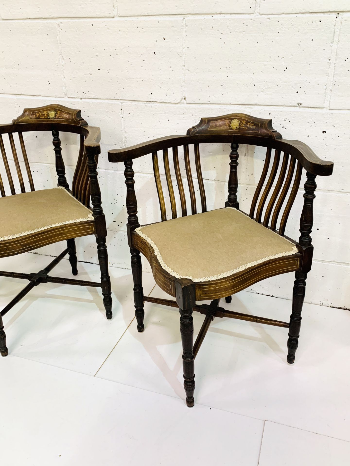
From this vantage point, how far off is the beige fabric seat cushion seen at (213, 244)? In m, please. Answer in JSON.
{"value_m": 1.62}
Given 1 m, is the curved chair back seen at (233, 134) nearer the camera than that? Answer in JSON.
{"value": false}
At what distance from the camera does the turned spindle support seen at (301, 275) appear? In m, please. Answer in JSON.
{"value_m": 1.67}
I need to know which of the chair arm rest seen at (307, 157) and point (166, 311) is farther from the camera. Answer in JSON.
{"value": "point (166, 311)"}
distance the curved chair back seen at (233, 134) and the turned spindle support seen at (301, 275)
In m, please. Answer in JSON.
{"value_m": 0.51}
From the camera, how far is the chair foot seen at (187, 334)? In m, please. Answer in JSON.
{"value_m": 1.57}
